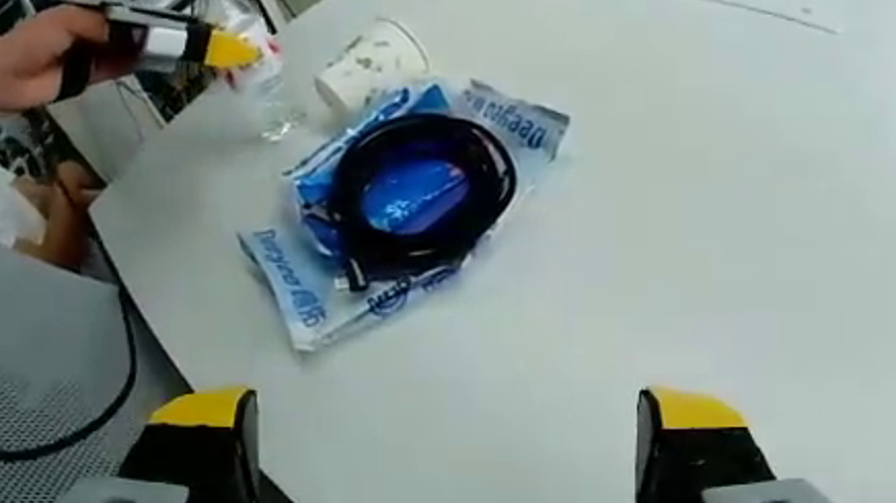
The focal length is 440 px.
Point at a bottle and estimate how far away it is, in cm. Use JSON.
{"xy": [257, 81], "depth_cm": 34.1}
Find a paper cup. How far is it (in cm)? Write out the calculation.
Pixel: (385, 58)
Edges: (326, 104), (413, 39)
Size in pixels = √((413 − 326)² + (104 − 39)²) = 109 px
True size ≈ 9.0 cm
Depth = focal length × true size ÷ size in pixels = 440 × 9.0 ÷ 109 = 36.3 cm
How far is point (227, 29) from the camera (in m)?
0.304
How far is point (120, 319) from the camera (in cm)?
28.4
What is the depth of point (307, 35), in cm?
55.9
